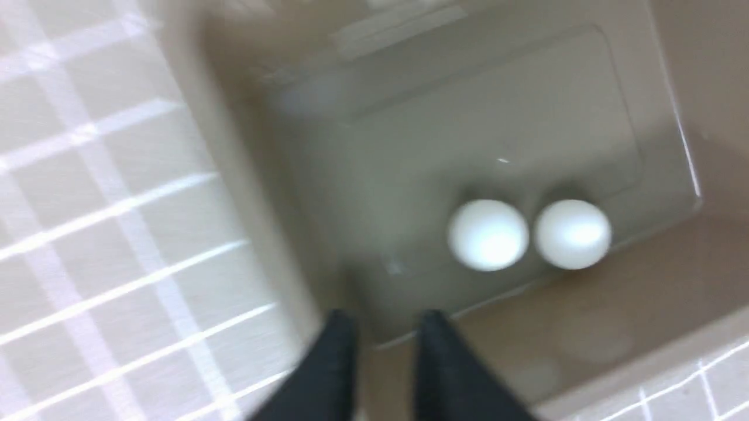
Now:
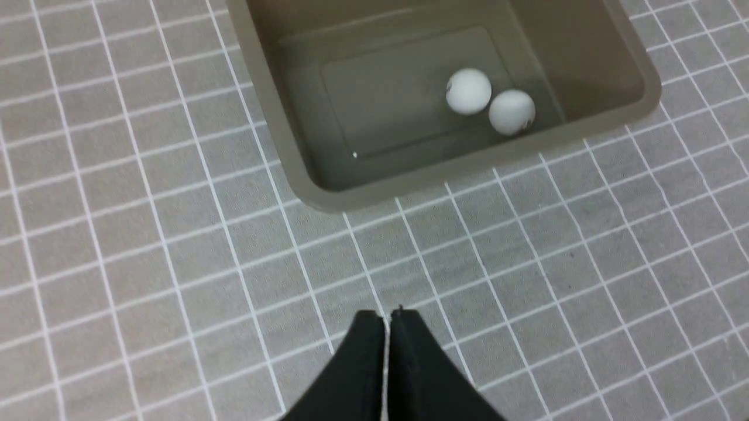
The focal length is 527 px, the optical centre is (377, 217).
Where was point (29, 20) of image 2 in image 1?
out of view
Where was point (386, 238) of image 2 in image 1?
hidden
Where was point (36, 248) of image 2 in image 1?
out of view
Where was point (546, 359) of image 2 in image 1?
out of view
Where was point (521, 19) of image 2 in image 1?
[660, 23]
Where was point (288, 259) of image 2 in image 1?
out of view
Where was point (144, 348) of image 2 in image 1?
out of view
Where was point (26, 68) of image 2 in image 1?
out of view
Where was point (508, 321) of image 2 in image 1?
out of view
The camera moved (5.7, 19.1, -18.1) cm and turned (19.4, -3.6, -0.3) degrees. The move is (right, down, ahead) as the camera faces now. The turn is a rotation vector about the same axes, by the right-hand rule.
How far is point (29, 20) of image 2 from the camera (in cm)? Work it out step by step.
In image 1: out of view, so can't triangulate
Estimated depth ≈ 46.4 cm
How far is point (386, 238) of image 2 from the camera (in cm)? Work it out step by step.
In image 1: hidden, so can't triangulate
Estimated depth ≈ 44.9 cm
